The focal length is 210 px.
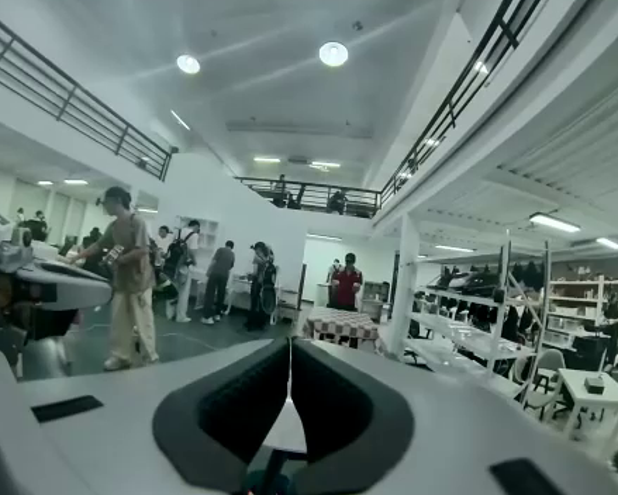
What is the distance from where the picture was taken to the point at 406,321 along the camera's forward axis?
127.68 inches

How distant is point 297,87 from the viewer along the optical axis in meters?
4.581

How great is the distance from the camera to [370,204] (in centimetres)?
642.8

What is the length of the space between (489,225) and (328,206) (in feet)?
13.858

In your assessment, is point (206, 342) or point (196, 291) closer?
point (206, 342)

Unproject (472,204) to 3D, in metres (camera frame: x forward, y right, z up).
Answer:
(3.174, 2.836, 0.699)

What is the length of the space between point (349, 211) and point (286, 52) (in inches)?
179.27

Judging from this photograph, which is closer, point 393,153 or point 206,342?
point 206,342

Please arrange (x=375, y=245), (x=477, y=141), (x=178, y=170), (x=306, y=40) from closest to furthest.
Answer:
(x=477, y=141) < (x=306, y=40) < (x=178, y=170) < (x=375, y=245)

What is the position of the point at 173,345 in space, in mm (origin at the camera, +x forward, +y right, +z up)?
(2263, -1670, -1260)

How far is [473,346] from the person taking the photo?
1.554 metres

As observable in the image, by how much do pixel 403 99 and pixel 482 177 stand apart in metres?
3.318

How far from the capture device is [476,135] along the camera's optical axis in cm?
155.8

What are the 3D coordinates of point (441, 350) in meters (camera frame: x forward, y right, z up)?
(2.630, 1.872, -1.468)

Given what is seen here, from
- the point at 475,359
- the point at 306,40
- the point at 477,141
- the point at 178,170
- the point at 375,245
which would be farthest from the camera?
the point at 375,245

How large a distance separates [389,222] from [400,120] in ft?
8.525

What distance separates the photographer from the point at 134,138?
368.0 centimetres

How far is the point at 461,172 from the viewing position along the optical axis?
188.6 centimetres

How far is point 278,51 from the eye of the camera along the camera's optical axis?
3466mm

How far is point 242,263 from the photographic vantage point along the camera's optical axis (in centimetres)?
440.3

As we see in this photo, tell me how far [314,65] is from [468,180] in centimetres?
414.0

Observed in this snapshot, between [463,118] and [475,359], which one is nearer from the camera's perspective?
[463,118]

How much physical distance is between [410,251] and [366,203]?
3.359m
